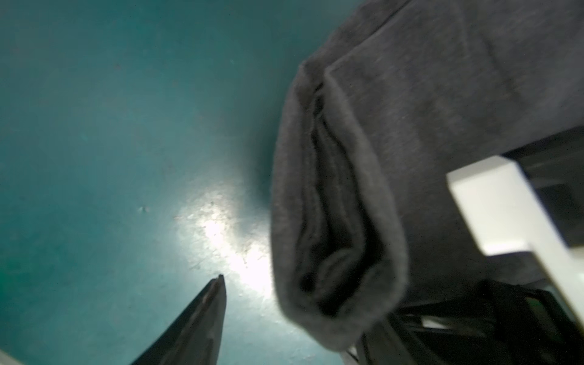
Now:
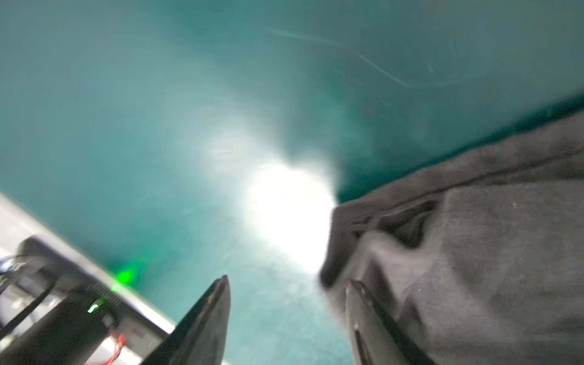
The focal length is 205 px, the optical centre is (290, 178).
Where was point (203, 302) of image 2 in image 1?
on the gripper
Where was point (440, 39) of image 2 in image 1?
out of view
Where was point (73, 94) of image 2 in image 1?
out of view
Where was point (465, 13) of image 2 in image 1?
out of view
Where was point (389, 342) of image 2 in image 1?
on the gripper
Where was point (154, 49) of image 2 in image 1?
out of view
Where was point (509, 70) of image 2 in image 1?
out of view
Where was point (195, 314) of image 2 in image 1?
on the gripper
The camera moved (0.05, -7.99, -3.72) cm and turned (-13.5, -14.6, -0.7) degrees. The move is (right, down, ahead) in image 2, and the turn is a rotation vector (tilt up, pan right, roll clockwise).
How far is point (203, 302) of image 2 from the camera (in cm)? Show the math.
Same point in image 1: it moves with the camera, so can't triangulate
Depth ≈ 7.9 cm
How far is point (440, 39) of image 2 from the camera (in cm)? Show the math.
Same point in image 1: out of view, so can't triangulate
Depth ≈ 10.1 cm
